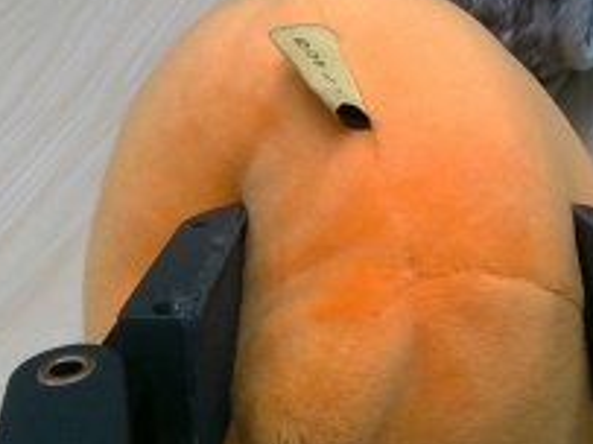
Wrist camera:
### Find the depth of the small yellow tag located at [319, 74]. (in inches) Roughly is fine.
3

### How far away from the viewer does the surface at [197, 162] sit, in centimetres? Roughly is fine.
10

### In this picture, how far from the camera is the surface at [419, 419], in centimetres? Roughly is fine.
7

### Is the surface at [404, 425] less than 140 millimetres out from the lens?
Yes

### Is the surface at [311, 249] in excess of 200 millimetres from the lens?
No

